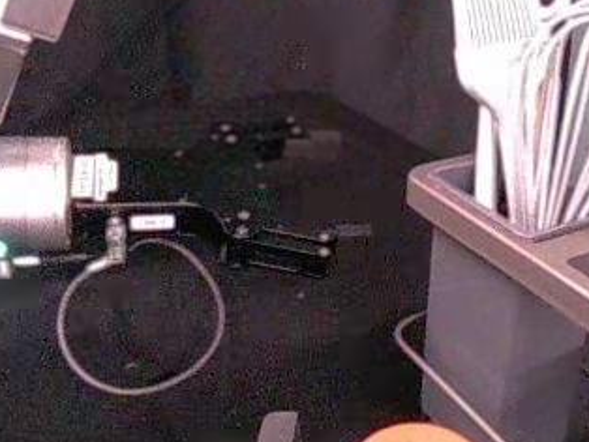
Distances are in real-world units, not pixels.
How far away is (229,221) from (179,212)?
0.027m

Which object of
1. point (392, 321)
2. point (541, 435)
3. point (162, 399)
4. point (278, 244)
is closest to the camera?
point (541, 435)

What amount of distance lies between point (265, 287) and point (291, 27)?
431mm

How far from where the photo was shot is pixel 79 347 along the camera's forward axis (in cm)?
46.9

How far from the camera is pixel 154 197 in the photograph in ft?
1.259

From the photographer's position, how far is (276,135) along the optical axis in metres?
0.435

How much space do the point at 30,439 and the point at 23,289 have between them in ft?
0.473

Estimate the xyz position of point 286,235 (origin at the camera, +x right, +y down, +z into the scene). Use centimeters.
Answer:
(-0.3, 0.7, 38.5)

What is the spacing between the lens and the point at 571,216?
0.268 metres

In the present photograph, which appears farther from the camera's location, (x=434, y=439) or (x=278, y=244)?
(x=278, y=244)

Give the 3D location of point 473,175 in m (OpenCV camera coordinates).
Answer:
(0.077, -0.020, 0.312)

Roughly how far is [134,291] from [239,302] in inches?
2.82

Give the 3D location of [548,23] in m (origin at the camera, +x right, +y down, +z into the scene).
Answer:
(0.088, -0.069, 0.245)

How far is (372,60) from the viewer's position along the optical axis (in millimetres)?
909

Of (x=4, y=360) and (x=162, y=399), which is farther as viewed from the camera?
(x=4, y=360)

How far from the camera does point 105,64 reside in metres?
0.787

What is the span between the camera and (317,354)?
0.460 metres

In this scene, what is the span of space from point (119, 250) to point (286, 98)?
0.540 metres

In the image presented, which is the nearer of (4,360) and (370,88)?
(4,360)

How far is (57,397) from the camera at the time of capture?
1.416ft

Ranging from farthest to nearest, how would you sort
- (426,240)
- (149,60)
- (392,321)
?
(149,60)
(426,240)
(392,321)

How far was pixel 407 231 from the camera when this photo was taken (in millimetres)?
600

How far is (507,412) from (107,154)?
23.5 centimetres
